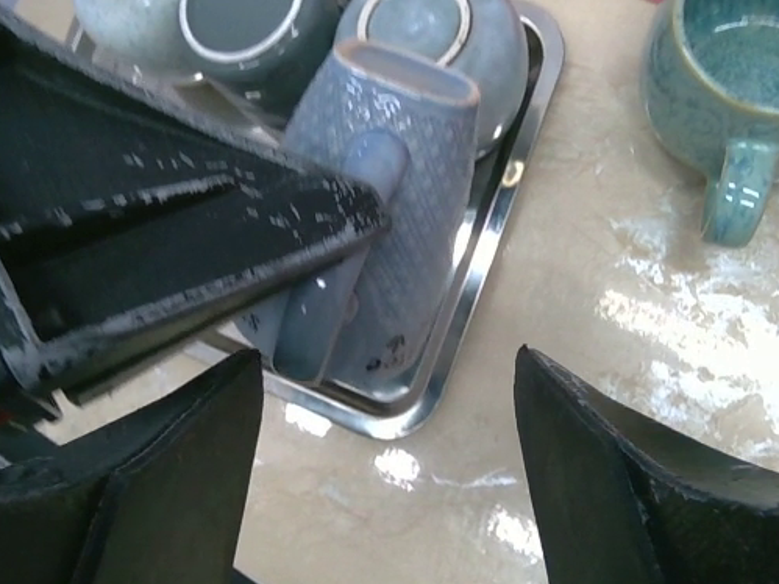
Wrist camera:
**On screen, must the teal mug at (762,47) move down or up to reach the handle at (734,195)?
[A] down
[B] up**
A

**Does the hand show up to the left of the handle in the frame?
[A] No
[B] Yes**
B

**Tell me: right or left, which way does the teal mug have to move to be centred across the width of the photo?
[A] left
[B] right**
A

